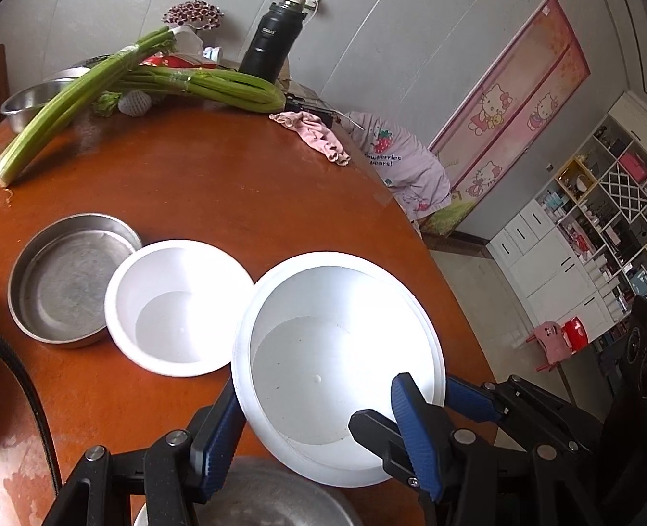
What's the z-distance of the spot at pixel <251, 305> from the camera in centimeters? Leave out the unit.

11.5

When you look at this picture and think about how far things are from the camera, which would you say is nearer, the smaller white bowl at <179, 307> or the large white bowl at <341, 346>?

large white bowl

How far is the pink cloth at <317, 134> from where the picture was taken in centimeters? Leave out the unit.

56.8

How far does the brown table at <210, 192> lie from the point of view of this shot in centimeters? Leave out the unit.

34.6

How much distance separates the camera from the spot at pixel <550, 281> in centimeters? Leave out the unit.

225.4

